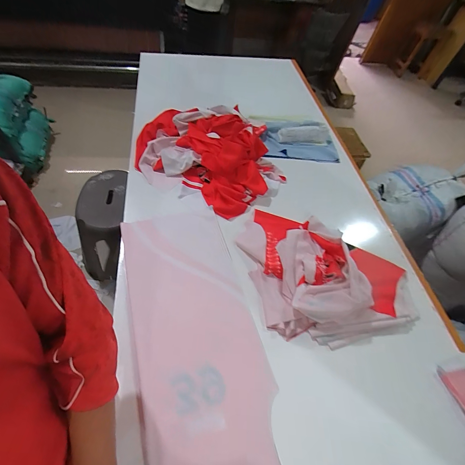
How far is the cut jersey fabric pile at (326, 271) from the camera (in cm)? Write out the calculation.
Opposite edges: (246, 221), (415, 320)
Physical span ≈ 49.1 cm
Span in the image = √((415 - 246)² + (320 - 221)²) = 196 px
Focal length ≈ 260 px
Distance = focal length · physical span / span in the image = 260 · 49.1 / 196 = 65.1 cm
